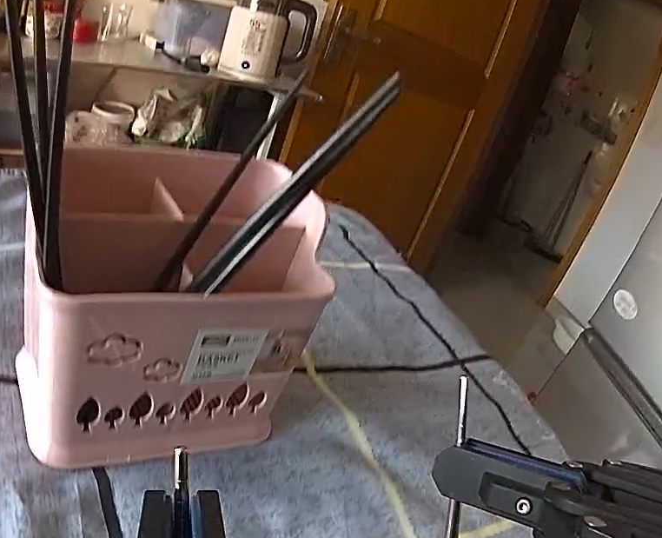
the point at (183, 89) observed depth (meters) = 1.44
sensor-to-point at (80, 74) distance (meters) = 1.41
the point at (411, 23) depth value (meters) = 1.49
